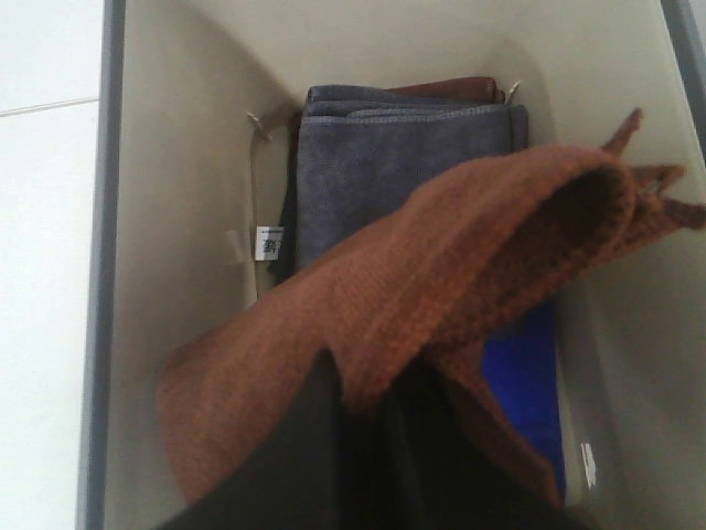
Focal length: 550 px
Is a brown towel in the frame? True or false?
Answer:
true
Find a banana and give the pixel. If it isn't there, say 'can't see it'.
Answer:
can't see it
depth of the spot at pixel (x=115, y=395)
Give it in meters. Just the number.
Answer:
0.218
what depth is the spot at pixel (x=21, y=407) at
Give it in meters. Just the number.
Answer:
0.423
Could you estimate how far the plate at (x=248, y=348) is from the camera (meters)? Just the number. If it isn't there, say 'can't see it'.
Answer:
can't see it
